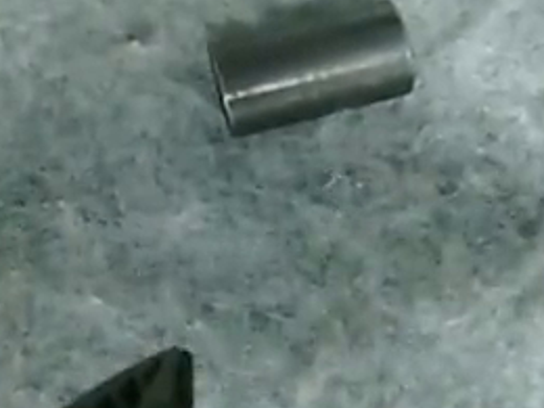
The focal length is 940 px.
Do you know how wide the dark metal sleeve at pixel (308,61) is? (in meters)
Probably around 0.03 m.
